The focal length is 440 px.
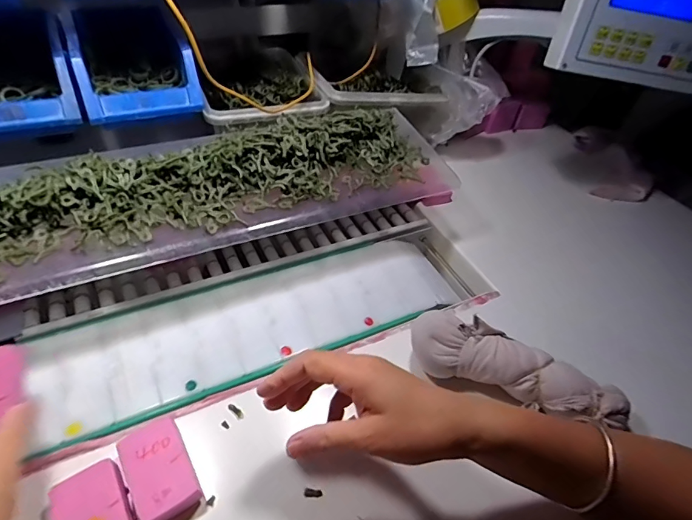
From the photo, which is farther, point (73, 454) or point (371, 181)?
point (371, 181)

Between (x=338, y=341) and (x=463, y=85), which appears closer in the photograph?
(x=338, y=341)

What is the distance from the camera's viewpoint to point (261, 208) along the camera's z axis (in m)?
0.44

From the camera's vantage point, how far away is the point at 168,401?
1.285 ft

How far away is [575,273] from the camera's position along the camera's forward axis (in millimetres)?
880

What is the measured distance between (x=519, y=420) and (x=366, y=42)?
552 mm

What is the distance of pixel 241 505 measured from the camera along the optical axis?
342mm

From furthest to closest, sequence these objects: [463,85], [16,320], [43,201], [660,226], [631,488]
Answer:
[660,226] > [463,85] > [16,320] > [43,201] > [631,488]

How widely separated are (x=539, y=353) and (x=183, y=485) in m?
0.33

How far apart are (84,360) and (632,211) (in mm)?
819

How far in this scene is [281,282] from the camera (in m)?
0.49

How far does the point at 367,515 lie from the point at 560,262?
0.70m

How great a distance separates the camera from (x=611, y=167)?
2.410 ft

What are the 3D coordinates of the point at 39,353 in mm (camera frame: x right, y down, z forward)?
(-284, 86, 405)

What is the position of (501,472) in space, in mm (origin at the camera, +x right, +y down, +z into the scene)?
(110, 150, 310)

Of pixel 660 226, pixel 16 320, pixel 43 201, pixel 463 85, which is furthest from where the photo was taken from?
pixel 660 226

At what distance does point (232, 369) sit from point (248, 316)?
6.1 centimetres

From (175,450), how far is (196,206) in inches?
8.47

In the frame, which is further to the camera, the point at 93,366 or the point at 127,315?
the point at 127,315

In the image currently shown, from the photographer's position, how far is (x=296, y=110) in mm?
545

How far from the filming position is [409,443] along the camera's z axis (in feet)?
0.90

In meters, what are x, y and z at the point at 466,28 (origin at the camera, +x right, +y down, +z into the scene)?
(0.172, -0.330, 0.625)

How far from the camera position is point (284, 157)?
0.45 m
